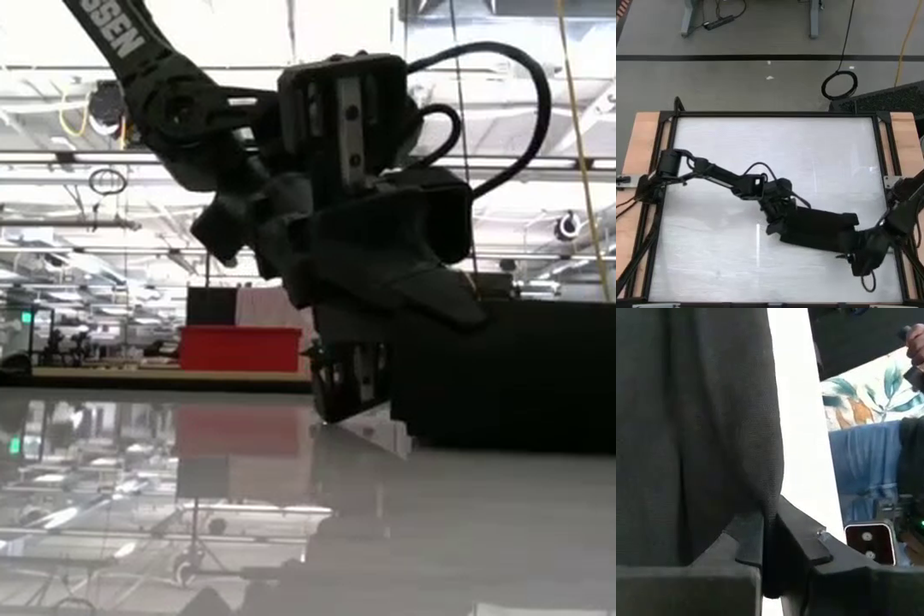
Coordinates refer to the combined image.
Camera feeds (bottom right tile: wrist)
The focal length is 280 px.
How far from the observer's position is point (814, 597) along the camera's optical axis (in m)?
0.057

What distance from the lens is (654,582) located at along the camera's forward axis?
3.3cm

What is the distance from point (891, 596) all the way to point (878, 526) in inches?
10.81

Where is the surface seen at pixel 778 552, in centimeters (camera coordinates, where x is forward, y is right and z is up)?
(8.5, 0.2, -2.8)

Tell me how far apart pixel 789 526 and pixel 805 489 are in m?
0.147

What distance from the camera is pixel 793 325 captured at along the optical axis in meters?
0.268

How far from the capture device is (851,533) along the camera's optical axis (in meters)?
0.292

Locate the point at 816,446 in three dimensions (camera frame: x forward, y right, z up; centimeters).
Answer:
(25.8, 4.1, 1.4)

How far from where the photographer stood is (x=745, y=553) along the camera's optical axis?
6.3cm

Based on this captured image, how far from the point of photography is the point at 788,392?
22.9cm

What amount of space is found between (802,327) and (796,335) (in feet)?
0.092

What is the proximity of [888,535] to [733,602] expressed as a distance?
11.26 inches

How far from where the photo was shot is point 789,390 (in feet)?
0.759

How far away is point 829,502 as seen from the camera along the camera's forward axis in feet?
0.848
